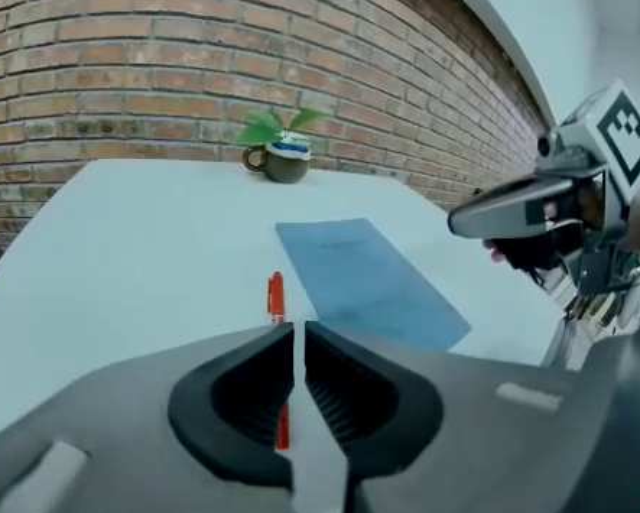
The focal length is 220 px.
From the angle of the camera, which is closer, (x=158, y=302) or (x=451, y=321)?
(x=158, y=302)

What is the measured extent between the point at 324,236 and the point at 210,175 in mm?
245

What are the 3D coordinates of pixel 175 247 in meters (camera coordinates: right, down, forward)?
(-0.152, -0.005, 0.205)

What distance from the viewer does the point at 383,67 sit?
490mm

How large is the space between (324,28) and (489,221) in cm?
58.9

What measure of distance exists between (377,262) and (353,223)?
83 millimetres

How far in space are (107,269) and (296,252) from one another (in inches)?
7.70

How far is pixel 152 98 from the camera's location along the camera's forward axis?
1.075 ft

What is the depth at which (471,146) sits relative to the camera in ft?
2.931

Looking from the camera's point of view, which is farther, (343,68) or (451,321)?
(343,68)

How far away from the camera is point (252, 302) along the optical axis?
190 millimetres

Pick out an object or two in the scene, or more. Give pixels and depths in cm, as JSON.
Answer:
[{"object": "pen", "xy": [276, 296], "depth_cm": 19.4}]

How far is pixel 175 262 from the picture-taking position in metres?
0.191

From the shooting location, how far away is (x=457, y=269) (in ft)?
1.085

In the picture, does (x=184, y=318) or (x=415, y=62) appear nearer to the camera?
(x=184, y=318)

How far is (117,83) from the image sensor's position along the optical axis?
0.265 metres

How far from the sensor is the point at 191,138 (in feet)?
1.410

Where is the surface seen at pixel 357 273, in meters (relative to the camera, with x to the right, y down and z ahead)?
(0.042, 0.020, 0.248)
